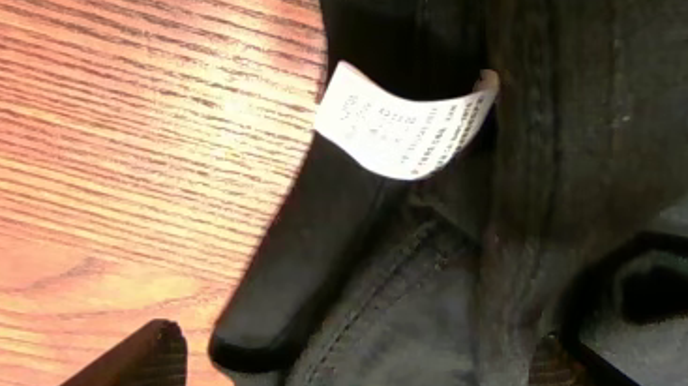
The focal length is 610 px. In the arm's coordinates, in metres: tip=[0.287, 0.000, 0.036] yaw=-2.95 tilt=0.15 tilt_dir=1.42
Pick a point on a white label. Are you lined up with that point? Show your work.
White label: at (403, 135)
Spot straight below the gripper: (369, 180)
Error right in the picture: about 0.007 m
Error up in the picture: about 0.018 m
Picture right, in the arm's axes = (cos(yaw), sin(yaw)) = (cos(-2.95), sin(-2.95)) = (-0.982, -0.190)
Picture up, in the arm's axes = (-sin(yaw), cos(yaw)) = (0.190, -0.982)
Move = error right * picture right + error up * picture up = 0.007 * (-0.982, -0.190) + 0.018 * (0.190, -0.982) = (-0.003, -0.019) m
Target = tip + move = (0.287, 0.000) + (-0.003, -0.019) = (0.284, -0.019) m
Length of the move = sqrt((-0.003)^2 + (-0.019)^2) = 0.019 m
Lined up (within 0.02 m)? 0.019 < 0.02, so yes
